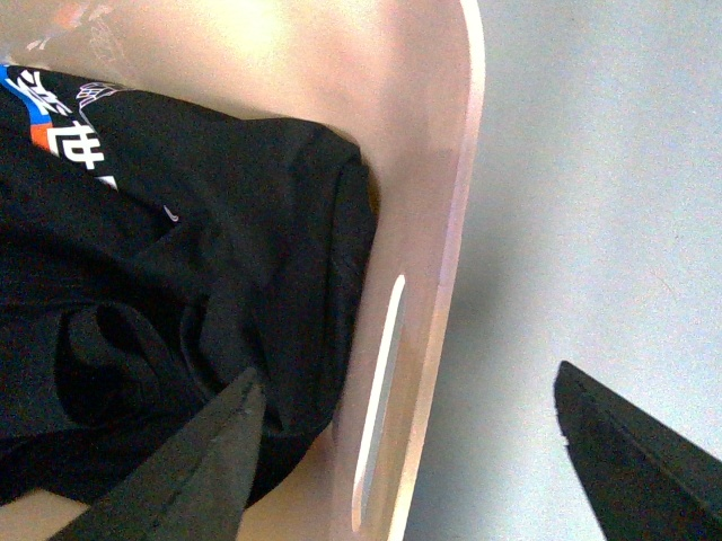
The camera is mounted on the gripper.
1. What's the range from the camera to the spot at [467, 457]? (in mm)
about 307 mm
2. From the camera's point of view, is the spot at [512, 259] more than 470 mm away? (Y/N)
N
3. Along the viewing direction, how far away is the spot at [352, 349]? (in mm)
about 217 mm
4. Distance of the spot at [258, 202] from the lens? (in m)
about 0.224 m
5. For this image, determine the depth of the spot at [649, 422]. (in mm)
about 79 mm
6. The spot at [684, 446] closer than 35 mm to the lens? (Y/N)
N
